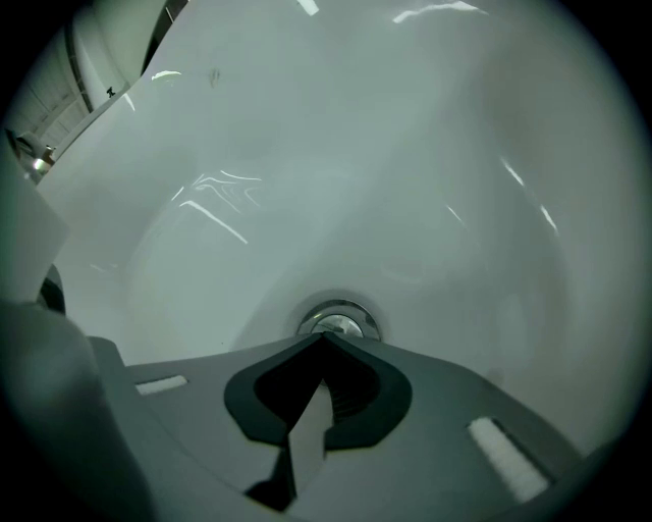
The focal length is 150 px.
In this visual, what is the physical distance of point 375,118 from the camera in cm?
13.6

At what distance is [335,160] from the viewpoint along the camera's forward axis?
0.166m

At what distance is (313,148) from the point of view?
0.580ft

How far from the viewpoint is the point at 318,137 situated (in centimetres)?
17.2

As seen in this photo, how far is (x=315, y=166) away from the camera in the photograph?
0.577 ft

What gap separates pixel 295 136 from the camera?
183mm

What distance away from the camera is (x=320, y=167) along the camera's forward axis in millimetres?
173

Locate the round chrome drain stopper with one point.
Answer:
[337, 320]
